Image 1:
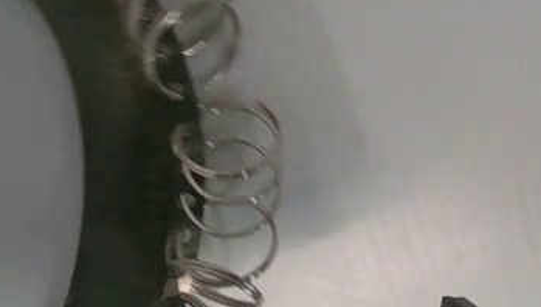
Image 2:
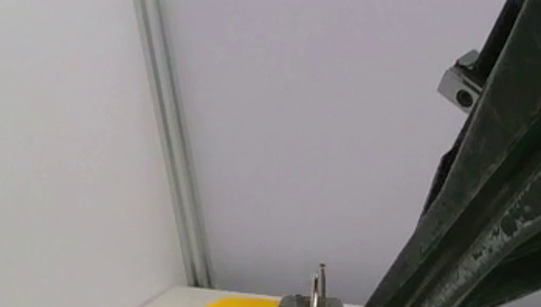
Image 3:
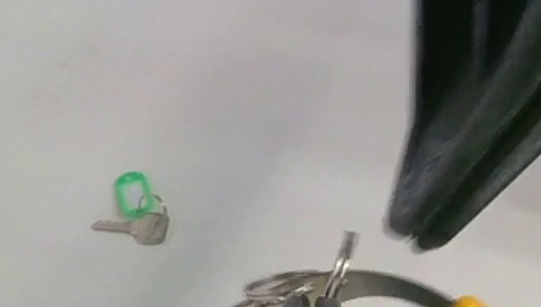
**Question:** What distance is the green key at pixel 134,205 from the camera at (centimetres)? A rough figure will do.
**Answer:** The green key at pixel 134,205 sits about 48 cm away.

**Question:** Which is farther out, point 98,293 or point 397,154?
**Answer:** Point 397,154 is deeper.

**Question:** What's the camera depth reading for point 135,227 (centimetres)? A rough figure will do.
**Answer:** Point 135,227 sits about 46 cm away.

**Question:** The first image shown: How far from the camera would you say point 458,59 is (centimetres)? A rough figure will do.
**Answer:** That's 17 cm.

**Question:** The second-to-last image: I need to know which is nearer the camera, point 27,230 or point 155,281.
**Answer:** Closer: point 27,230

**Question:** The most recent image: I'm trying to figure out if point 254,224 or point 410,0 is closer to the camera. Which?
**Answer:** Looks like point 254,224.

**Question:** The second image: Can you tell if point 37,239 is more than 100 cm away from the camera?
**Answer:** No.

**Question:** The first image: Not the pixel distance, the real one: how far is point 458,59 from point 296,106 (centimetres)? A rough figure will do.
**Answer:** I'd say 4 cm.

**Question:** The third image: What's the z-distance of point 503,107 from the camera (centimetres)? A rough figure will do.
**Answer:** 13 cm, roughly.

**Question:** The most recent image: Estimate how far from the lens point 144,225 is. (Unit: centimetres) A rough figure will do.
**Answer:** 46 cm, roughly.

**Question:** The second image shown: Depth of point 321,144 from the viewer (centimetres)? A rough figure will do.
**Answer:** 89 cm.

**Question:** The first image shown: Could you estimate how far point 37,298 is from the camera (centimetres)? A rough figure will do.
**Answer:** About 15 cm.

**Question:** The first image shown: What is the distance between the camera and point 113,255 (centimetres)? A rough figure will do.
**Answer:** I'd estimate 15 cm.

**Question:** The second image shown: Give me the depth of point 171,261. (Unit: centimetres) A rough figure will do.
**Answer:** Roughly 101 cm from the viewpoint.

